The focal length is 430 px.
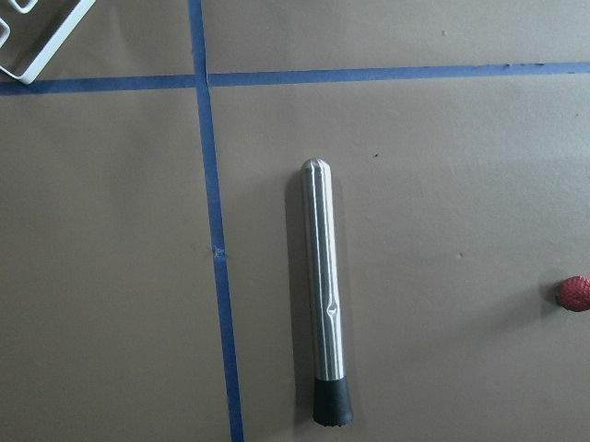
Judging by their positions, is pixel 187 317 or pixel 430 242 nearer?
pixel 187 317

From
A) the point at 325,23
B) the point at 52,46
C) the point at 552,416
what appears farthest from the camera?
the point at 552,416

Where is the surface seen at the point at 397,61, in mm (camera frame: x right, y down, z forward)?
(86, -136, 360)

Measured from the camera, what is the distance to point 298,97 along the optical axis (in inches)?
13.60

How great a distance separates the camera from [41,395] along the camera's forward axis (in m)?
0.317

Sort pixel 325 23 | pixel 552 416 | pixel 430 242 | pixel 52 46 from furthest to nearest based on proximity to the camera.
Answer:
pixel 552 416, pixel 430 242, pixel 325 23, pixel 52 46

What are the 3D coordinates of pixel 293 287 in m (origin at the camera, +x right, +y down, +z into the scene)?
(-0.002, 0.053, 0.350)

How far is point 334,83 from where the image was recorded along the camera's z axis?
1.150 ft

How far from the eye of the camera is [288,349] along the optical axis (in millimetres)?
351

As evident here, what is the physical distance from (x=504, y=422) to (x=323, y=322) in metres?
0.204

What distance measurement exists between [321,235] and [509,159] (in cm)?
18.8

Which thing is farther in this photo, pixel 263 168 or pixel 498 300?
pixel 498 300

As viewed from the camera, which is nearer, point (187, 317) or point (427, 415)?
point (187, 317)

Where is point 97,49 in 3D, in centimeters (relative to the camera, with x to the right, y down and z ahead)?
(-14.7, -12.9, 31.7)

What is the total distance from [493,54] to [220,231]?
0.924ft

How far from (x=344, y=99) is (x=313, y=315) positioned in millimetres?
177

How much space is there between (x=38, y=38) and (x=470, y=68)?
1.128 feet

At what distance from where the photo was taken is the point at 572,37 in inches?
15.33

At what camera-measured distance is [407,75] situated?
36.2cm

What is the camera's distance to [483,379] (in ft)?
1.256

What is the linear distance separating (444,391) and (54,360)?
0.319 m

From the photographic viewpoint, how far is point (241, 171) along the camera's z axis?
0.339m

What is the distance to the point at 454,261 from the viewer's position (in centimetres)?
37.4
